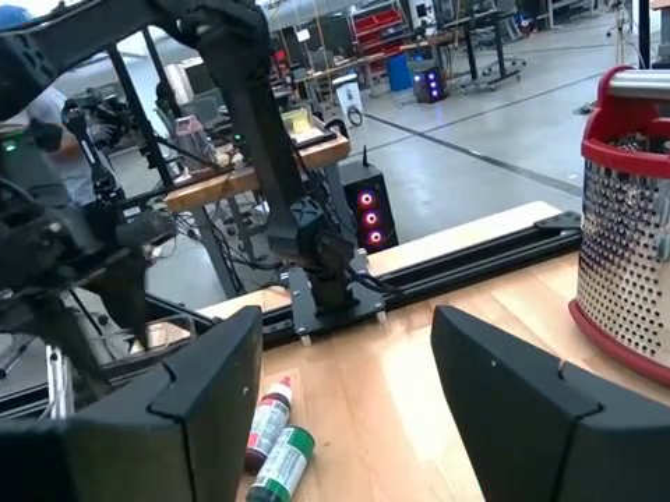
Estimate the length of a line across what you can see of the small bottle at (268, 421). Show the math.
Real size ≈ 10.3 cm
Edge pixels: (253, 471), (283, 378)
Apparent size = sqrt((283 - 253)^2 + (471 - 378)^2) = 98 px
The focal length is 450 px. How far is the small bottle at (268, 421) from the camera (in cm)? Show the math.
Depth = focal length * real size / apparent size = 450 * 10.3 / 98 = 47.3 cm
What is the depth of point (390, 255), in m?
0.766
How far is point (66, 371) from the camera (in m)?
0.577
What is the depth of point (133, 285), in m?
0.390
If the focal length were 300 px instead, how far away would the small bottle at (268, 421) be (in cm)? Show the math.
Depth = focal length * real size / apparent size = 300 * 10.3 / 98 = 31.5 cm
